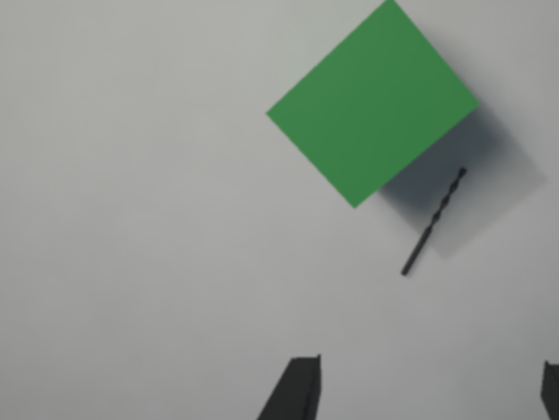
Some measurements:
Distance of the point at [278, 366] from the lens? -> 272 millimetres.
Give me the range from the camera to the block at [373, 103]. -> 171 millimetres.
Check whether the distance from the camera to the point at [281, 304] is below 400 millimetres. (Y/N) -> Y.
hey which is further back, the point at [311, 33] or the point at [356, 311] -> The point at [356, 311].
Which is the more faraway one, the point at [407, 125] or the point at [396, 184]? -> The point at [396, 184].
